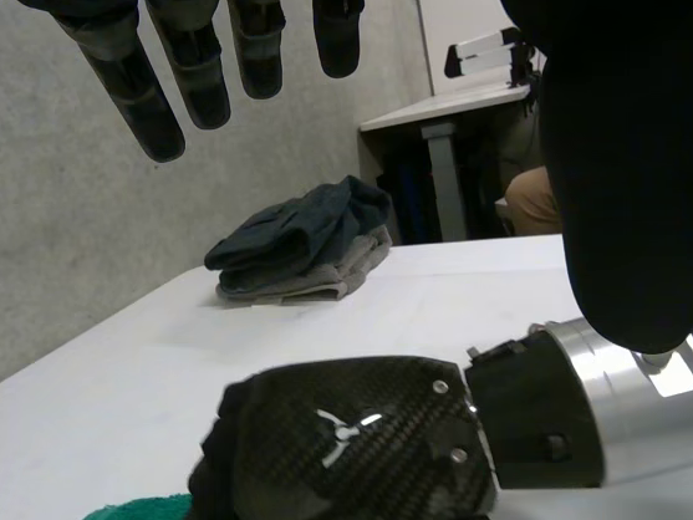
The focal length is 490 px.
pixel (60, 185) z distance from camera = 76 cm
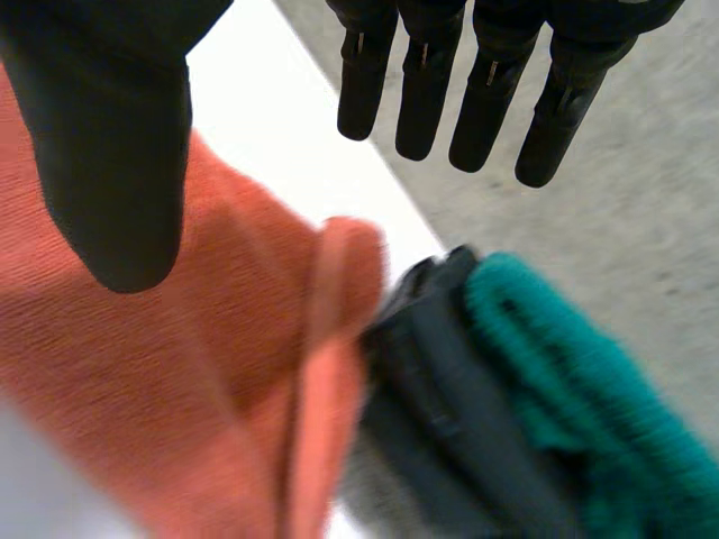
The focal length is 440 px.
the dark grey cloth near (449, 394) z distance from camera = 19 cm
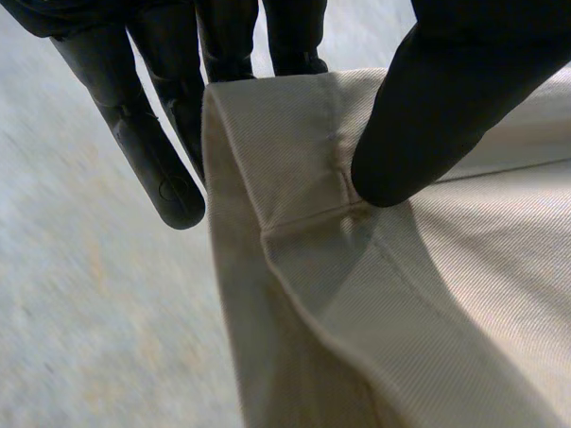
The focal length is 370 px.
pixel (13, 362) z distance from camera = 53 cm
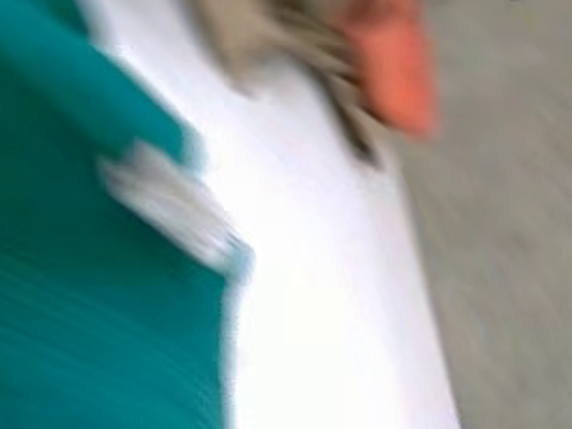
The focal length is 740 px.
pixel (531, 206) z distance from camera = 72 cm
